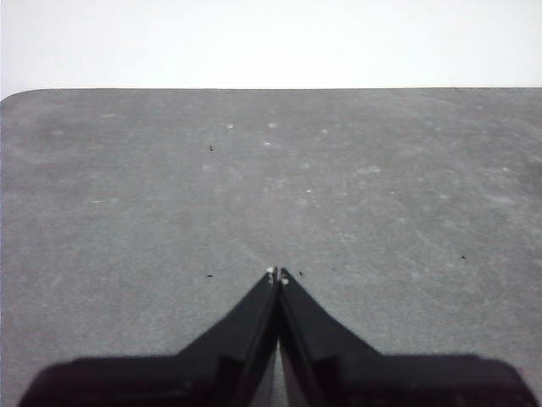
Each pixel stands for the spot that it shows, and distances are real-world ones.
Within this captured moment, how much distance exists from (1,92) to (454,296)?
0.793 meters

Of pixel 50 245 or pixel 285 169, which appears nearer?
pixel 50 245

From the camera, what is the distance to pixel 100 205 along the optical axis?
38.3cm

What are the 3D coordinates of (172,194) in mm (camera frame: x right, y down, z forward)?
(-111, -10, 406)

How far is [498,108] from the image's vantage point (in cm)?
69.6

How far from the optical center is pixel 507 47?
30.74 inches

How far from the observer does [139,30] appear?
0.672 m

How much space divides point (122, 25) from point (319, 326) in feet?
2.362

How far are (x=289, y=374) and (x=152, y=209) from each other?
30.9cm

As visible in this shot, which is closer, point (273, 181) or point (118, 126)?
point (273, 181)

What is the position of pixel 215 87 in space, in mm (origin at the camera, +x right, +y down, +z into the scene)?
(-119, -224, 742)

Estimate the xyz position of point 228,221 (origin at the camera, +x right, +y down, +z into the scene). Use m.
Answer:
(-0.047, 0.017, 0.370)

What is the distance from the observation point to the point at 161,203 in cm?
39.2

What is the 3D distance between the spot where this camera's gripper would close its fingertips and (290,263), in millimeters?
191

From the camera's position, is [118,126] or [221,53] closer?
[118,126]

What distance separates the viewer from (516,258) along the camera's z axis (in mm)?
341

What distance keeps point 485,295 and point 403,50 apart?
59.3cm

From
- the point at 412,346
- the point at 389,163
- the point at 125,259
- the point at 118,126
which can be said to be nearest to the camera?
the point at 412,346

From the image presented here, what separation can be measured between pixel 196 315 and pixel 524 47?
0.856 metres

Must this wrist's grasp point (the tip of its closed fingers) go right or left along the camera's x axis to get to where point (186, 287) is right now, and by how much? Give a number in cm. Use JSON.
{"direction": "left", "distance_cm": 6.9}

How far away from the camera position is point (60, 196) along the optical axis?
394 mm

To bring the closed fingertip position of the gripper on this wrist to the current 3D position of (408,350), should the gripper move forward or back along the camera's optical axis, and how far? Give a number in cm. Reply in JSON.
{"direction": "forward", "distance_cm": 12.2}

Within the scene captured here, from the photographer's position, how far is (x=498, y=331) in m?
0.271

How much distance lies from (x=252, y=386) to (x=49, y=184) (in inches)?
16.12

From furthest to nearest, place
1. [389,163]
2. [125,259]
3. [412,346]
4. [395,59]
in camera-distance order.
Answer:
[395,59]
[389,163]
[125,259]
[412,346]

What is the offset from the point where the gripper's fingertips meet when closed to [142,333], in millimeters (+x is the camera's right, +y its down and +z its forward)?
(-90, 60, 125)

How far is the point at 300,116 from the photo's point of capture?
0.627 metres
